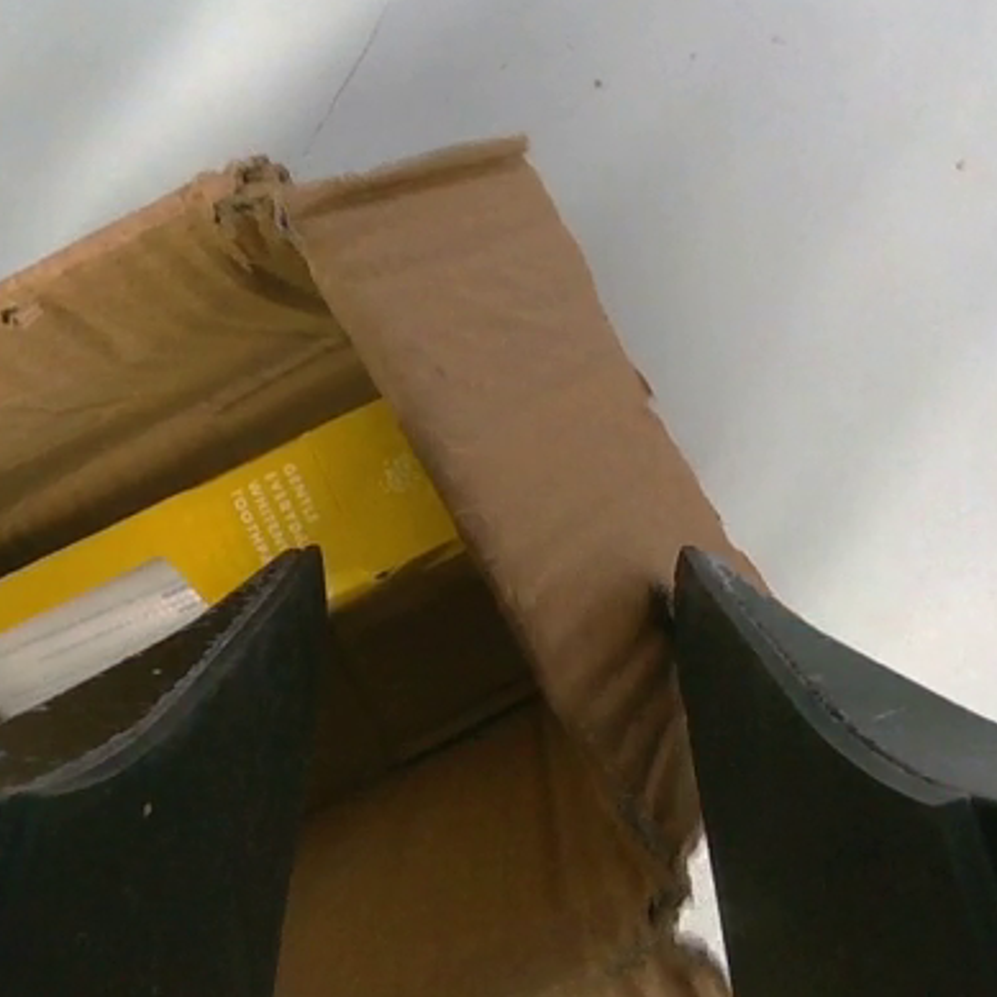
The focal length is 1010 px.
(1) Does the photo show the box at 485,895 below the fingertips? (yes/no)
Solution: yes
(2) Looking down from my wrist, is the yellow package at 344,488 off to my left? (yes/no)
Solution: yes
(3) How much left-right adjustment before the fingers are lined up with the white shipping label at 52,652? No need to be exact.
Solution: left by 10 cm
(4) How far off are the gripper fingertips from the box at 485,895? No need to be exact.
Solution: ~6 cm
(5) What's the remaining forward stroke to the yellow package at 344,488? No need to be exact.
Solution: ~5 cm
